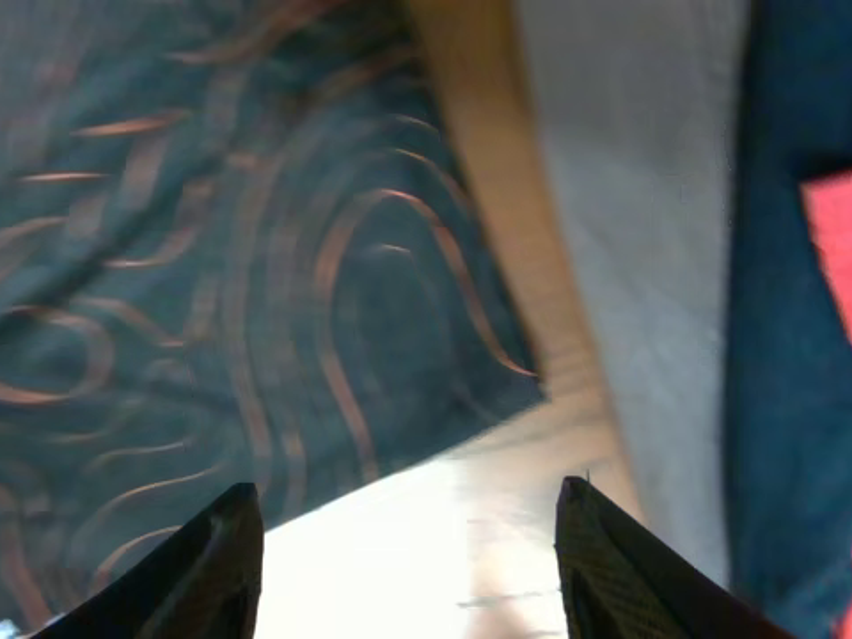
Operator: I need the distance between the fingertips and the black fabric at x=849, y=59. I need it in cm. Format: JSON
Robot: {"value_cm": 17.6}
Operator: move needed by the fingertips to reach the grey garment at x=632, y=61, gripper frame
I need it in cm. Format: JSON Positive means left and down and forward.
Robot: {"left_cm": -7.3, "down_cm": -7.0, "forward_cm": 13.1}
